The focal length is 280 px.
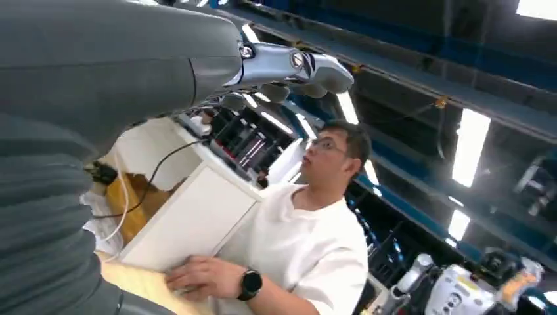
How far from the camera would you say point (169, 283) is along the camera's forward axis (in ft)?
1.728

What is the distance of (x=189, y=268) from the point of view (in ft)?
1.779

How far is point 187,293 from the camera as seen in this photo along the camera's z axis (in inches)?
21.25

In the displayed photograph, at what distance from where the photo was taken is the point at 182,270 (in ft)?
1.787

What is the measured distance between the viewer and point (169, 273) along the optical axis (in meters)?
0.552
